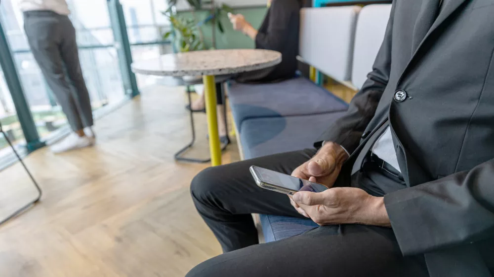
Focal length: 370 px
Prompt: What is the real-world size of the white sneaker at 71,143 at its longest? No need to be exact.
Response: 0.3 m.

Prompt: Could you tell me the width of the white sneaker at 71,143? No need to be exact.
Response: 0.1 m.

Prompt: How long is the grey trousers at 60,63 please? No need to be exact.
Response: 0.8 m.

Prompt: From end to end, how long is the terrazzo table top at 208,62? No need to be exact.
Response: 0.7 m.

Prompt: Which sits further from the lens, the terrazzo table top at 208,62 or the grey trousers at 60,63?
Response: The grey trousers.

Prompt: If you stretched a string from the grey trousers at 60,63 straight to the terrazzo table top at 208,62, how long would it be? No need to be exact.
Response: 1.4 m.

